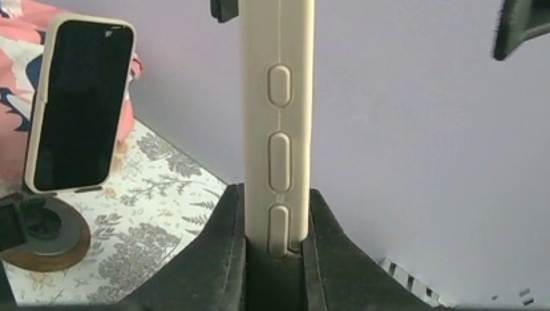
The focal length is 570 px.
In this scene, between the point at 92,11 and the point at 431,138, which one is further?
the point at 92,11

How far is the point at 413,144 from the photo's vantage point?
74.2cm

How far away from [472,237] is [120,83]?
511 millimetres

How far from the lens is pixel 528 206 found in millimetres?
726

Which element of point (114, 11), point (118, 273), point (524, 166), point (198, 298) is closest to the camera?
point (198, 298)

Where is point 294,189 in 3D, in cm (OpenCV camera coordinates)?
(0.4, 0.6, 10.3)

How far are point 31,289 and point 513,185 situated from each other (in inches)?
22.26

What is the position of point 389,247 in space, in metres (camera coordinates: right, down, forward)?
(0.161, 0.128, 0.801)

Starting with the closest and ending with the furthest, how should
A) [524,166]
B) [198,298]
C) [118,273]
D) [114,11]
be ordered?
1. [198,298]
2. [118,273]
3. [524,166]
4. [114,11]

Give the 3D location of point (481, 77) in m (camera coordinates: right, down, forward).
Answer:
(0.254, -0.096, 0.691)

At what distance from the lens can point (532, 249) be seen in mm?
742

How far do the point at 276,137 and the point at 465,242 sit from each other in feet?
2.381

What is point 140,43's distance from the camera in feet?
2.657

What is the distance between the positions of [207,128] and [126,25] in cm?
36.4

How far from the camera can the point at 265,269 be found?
0.353 feet

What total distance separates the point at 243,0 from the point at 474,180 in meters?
0.699

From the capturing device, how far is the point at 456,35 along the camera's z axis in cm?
68.3

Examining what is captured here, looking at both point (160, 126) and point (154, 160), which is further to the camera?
point (160, 126)

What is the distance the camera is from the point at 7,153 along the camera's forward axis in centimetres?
53.0

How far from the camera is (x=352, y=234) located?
81.1cm

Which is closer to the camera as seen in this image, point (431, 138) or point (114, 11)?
point (431, 138)

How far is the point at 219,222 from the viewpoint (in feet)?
0.384
